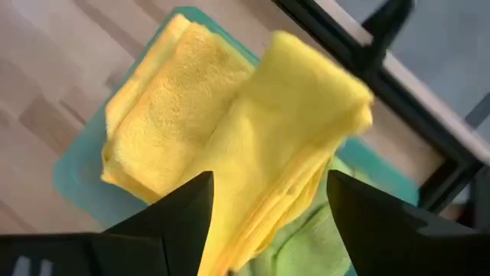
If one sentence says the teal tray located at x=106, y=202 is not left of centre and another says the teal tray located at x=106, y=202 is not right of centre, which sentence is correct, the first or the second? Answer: the second
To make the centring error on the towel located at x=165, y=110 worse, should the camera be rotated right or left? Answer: right
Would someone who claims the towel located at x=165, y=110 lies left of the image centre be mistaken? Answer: no
